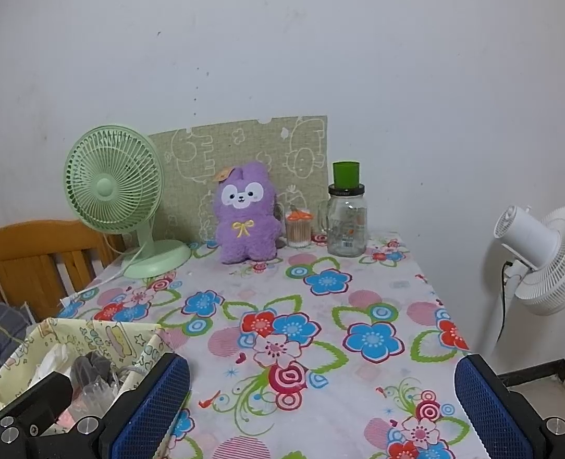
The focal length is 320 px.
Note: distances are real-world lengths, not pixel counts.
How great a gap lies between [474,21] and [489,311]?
841 mm

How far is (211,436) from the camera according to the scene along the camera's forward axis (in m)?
0.271

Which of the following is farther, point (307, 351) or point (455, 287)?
point (455, 287)

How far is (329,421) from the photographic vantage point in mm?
278

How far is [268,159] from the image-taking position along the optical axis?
729mm

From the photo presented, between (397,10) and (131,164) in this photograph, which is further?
(397,10)

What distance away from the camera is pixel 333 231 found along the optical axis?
635mm

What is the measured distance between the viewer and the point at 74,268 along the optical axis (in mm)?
821

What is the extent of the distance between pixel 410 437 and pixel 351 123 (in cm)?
62.7

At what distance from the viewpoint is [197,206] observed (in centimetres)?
77.7

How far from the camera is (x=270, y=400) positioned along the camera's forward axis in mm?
314

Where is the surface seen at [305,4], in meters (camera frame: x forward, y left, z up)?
(0.598, -0.034, 0.512)

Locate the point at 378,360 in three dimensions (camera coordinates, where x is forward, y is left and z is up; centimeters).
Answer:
(35.4, -11.5, -15.8)

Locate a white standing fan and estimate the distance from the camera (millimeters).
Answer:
(548, 258), 543 millimeters

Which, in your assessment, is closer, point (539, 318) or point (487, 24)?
point (487, 24)

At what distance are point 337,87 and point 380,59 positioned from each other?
12.1 centimetres

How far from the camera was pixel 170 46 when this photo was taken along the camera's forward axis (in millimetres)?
644

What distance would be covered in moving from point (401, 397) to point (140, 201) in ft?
1.747
